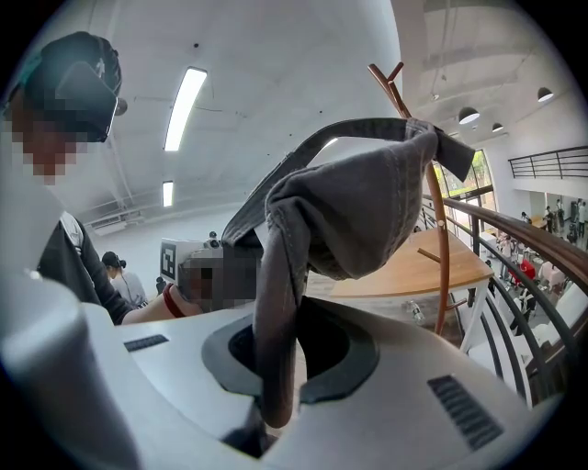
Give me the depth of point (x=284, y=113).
About 2.4 m

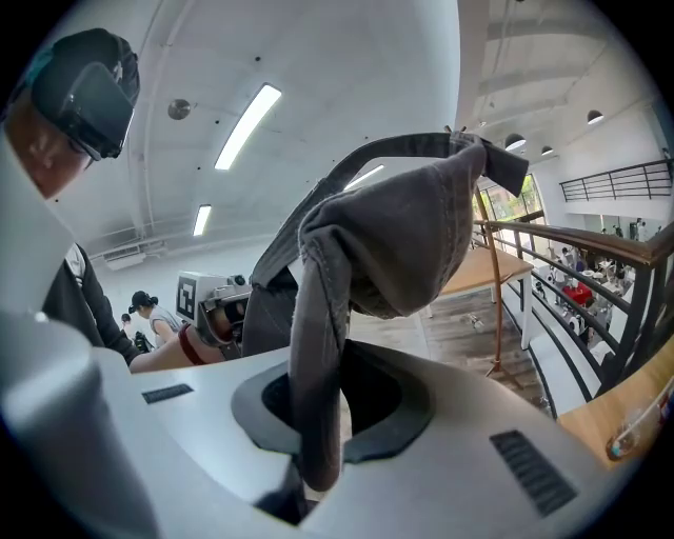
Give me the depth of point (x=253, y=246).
About 4.3 m

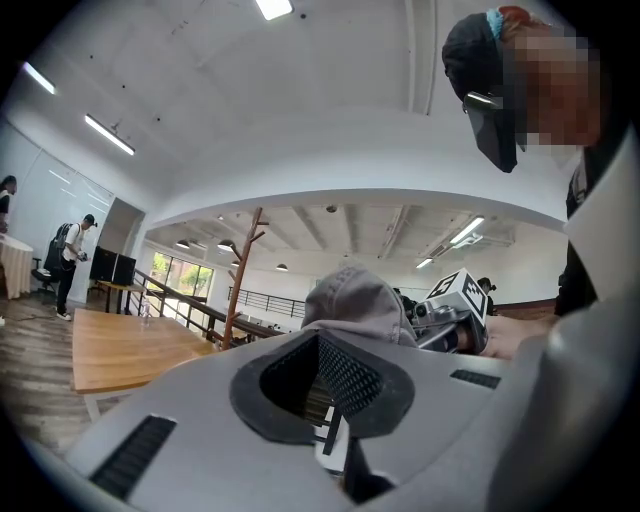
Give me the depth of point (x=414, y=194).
About 1.0 m

